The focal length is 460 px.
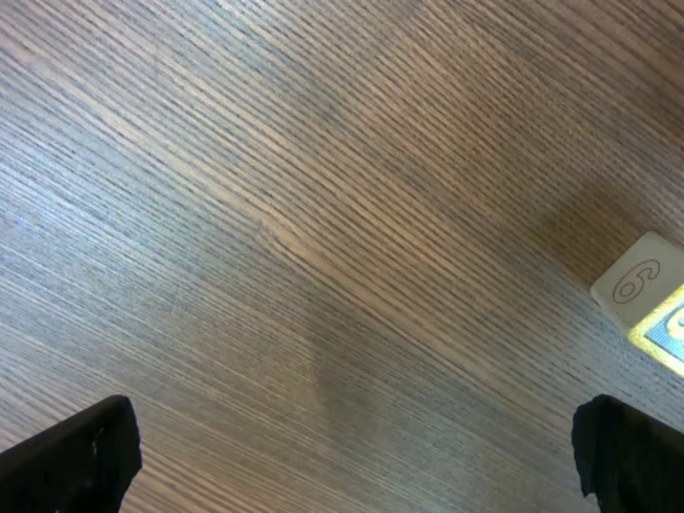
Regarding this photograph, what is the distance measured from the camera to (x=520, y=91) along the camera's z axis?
0.141 meters

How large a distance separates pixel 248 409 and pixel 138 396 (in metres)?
0.049

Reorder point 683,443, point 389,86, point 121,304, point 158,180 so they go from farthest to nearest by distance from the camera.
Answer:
point 121,304 > point 158,180 > point 389,86 > point 683,443

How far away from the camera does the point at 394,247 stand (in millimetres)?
166

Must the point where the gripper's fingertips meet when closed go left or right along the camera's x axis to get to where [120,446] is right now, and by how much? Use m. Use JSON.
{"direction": "left", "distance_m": 0.047}

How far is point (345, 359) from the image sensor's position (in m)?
0.187

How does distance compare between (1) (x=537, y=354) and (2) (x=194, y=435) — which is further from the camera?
(2) (x=194, y=435)

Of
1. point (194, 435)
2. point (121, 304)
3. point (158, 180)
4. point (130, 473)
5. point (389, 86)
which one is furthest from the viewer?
point (194, 435)

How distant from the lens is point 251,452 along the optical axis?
8.38 inches

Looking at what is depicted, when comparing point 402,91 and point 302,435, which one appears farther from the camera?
point 302,435

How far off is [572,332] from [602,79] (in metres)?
0.090

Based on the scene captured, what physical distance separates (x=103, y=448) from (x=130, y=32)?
12.5 cm

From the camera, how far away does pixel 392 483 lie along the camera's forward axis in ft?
0.692

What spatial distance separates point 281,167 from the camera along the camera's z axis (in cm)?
15.9

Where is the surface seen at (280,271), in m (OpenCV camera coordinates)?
(-0.023, 0.006, 0.175)

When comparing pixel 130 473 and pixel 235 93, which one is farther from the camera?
pixel 235 93

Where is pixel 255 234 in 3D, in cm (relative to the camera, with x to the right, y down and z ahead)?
(-3.1, -0.8, 17.0)

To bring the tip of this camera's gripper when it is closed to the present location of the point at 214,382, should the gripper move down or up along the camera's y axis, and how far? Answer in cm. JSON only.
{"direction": "down", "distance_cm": 2.0}

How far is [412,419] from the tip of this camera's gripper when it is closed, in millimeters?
109

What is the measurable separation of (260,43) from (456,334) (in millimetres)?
123

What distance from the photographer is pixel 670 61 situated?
132 mm

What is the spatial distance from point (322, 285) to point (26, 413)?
0.158 m

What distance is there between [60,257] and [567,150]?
188mm

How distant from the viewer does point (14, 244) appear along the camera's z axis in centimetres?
18.3

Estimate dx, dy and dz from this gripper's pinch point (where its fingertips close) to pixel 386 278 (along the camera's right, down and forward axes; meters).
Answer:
(0.013, -0.026, 0.076)

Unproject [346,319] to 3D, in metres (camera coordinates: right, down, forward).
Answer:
(0.002, 0.025, 0.179)

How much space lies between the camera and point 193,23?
0.145 m
